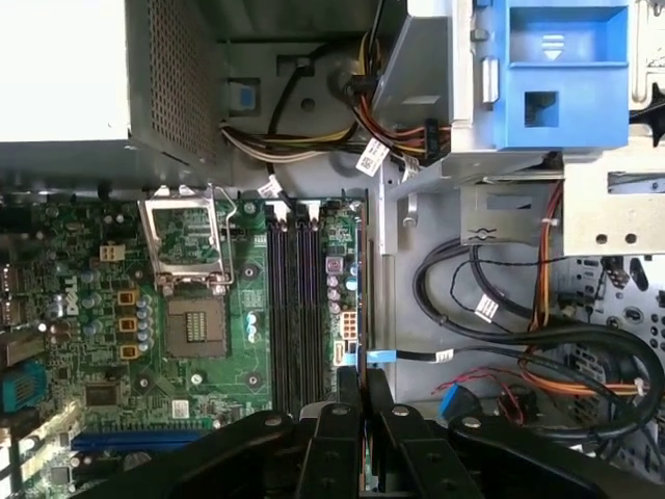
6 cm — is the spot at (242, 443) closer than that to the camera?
no
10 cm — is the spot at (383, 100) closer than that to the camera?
no
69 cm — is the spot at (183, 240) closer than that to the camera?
yes
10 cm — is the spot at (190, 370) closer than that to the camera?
no
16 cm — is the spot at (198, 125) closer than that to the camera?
no
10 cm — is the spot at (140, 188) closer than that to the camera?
no
